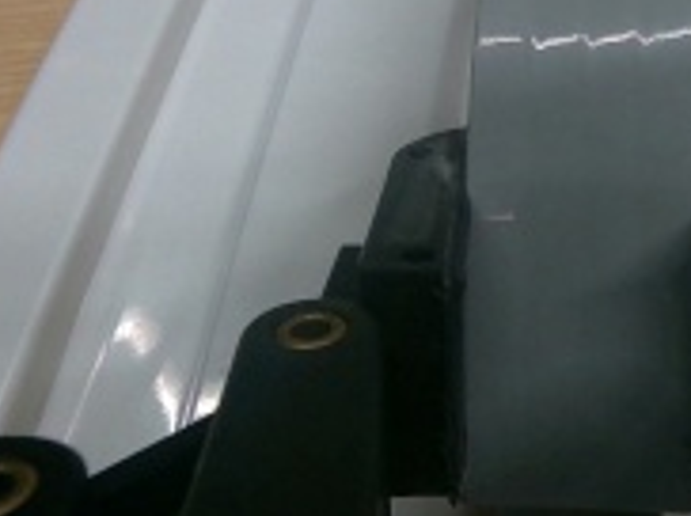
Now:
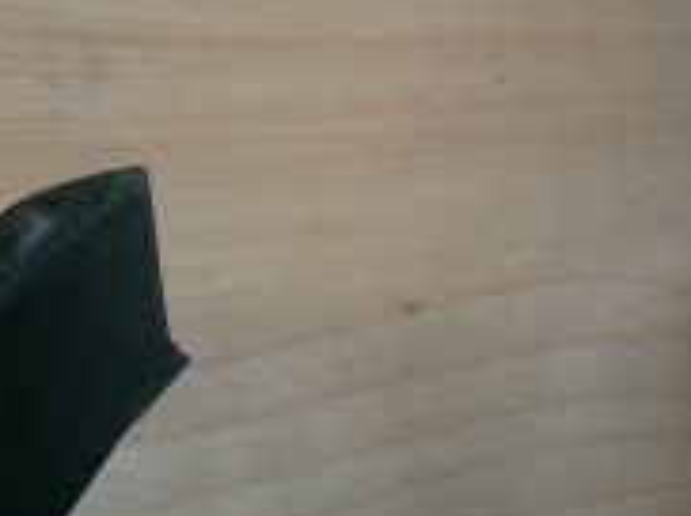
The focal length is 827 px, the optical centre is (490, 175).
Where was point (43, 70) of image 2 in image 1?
out of view
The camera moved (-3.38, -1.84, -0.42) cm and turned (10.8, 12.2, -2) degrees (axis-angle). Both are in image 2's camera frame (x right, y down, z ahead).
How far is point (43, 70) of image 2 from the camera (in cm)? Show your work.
Same point in image 1: out of view, so can't triangulate
Estimated depth ≈ 17.3 cm
